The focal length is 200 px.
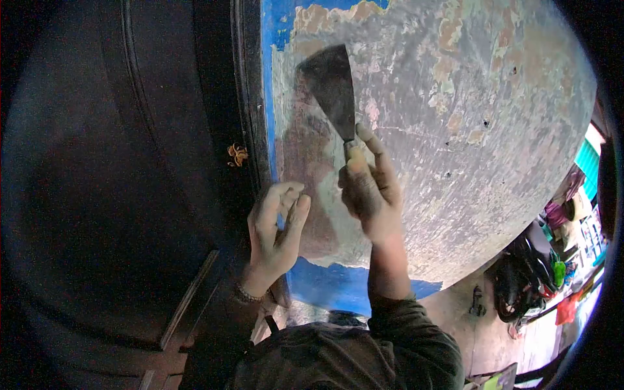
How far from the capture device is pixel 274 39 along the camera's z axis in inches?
8.15

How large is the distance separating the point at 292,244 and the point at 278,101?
0.663 feet

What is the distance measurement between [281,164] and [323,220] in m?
0.17

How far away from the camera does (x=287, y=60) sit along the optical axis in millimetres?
229

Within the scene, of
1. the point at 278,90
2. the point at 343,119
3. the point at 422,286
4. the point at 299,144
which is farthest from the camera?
the point at 422,286

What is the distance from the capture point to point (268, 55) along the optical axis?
22.0cm

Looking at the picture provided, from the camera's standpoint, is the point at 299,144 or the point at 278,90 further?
the point at 299,144

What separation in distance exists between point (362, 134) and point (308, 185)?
0.606 ft

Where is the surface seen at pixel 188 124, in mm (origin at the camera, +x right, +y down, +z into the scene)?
(-179, -96, 250)

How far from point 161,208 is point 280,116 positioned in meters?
0.26

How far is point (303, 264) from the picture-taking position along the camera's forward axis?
67.0cm

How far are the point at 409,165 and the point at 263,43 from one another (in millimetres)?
271

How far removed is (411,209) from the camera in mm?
340

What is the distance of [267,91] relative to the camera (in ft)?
0.83

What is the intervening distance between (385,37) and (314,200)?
1.056 feet

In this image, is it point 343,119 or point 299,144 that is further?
point 299,144

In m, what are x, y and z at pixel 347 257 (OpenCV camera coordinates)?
(0.115, 0.195, 0.540)

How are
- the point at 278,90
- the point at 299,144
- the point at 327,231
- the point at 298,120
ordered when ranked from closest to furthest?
the point at 278,90
the point at 298,120
the point at 299,144
the point at 327,231

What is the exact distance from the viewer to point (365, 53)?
19.2cm

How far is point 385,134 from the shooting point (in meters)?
0.26

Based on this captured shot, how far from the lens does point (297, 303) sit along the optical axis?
1.18 meters

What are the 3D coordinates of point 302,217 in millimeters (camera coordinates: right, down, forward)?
(-6, 32, 221)

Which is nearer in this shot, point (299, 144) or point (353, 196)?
point (353, 196)
